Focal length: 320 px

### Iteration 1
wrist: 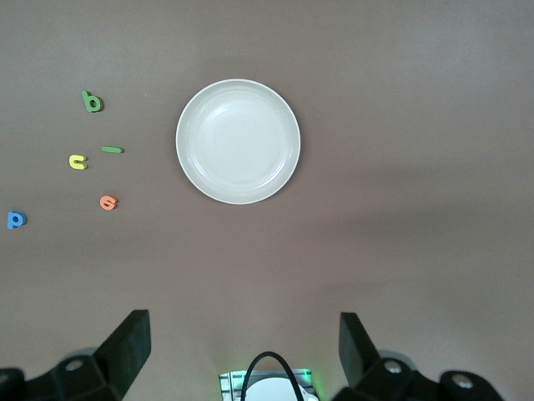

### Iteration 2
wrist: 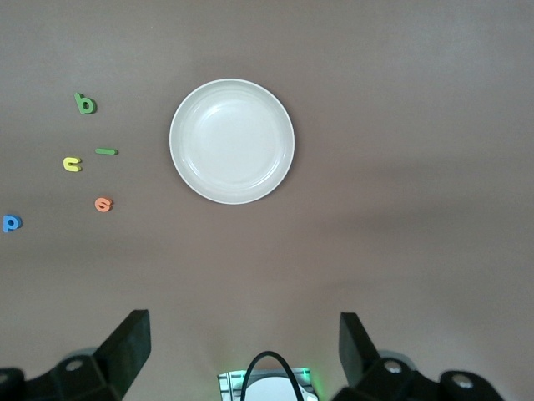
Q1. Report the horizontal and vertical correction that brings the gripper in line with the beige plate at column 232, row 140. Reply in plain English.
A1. For the TCP to aim directly at the beige plate at column 232, row 140, the required in-plane correction is 46 mm left and 117 mm up.

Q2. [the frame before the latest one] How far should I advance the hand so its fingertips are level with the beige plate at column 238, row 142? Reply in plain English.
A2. The gripper's remaining advance to be level with the beige plate at column 238, row 142 is 387 mm.

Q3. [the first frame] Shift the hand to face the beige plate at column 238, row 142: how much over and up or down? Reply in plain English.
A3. For the TCP to aim directly at the beige plate at column 238, row 142, the required in-plane correction is 35 mm left and 114 mm up.

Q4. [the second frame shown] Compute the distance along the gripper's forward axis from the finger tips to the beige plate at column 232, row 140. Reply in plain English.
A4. In the gripper's forward direction, the gap from the tips to the beige plate at column 232, row 140 measures 386 mm.

